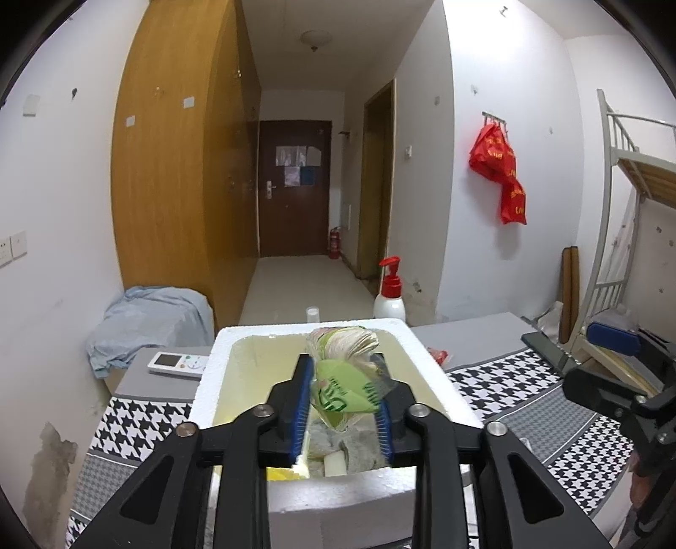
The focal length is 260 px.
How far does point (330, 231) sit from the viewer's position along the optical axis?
3783 mm

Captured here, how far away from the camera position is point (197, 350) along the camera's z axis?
0.445 metres

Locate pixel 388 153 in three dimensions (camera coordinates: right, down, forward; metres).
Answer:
(0.433, -1.253, 2.043)

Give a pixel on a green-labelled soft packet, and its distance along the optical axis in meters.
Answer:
(344, 390), 0.092 meters

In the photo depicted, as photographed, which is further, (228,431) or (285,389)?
(285,389)

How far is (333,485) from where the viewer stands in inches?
3.90

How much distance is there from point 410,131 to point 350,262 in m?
1.997

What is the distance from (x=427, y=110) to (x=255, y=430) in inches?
71.07

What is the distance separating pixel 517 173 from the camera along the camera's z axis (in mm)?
1240

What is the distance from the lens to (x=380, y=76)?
181.0cm

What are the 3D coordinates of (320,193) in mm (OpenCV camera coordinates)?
(-287, -1466, 3596)

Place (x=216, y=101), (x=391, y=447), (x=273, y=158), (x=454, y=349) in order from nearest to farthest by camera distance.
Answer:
1. (x=391, y=447)
2. (x=454, y=349)
3. (x=216, y=101)
4. (x=273, y=158)

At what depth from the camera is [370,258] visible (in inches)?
115.25

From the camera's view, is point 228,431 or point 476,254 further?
point 476,254

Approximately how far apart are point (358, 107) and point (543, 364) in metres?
3.219

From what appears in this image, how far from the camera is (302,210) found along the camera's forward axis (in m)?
3.639

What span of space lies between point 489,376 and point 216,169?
5.262 feet

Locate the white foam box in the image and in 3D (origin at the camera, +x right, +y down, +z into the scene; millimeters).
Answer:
(330, 498), at (-5, 93, 92)

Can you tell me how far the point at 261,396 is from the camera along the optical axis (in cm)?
24.5
